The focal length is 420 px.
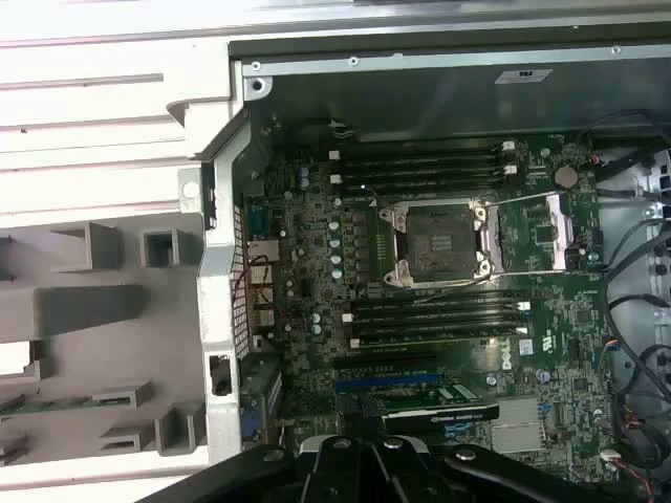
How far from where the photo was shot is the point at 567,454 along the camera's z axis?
35.6cm

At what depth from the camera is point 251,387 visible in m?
0.26

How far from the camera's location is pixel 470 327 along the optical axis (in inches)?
14.00

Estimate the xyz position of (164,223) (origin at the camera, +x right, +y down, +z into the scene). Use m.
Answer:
(-0.151, -0.030, 0.369)

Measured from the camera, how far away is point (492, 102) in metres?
0.29

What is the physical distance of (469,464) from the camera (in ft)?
0.34

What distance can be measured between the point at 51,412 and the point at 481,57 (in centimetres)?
42.8

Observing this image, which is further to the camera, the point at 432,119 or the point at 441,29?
the point at 441,29

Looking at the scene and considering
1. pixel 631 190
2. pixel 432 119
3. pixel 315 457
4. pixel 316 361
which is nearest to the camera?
pixel 315 457

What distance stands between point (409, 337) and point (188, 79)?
0.843 ft

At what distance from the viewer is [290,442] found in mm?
350

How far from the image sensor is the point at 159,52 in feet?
1.25

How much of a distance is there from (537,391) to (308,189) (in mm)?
265

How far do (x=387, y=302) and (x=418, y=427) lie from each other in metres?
0.11

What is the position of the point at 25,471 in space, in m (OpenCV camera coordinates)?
(-0.273, 0.189, 0.364)

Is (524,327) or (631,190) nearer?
(524,327)

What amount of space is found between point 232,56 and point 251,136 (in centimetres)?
4.1

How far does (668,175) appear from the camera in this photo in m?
0.36

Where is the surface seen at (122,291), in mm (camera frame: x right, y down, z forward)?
(-177, 29, 345)

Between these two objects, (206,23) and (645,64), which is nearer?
(645,64)

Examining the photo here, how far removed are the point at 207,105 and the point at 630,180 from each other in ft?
1.26

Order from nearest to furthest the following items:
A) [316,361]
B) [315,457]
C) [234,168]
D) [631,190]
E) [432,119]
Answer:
[315,457] < [234,168] < [432,119] < [316,361] < [631,190]

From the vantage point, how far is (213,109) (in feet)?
0.69
